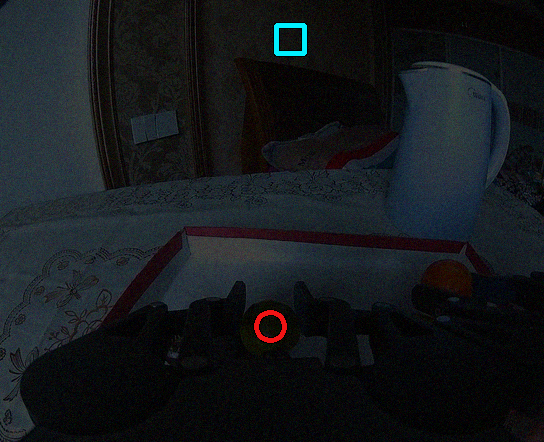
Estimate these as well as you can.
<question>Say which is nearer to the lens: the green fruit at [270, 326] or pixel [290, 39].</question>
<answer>the green fruit at [270, 326]</answer>
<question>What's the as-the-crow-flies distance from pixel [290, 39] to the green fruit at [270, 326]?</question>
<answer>154.0 cm</answer>
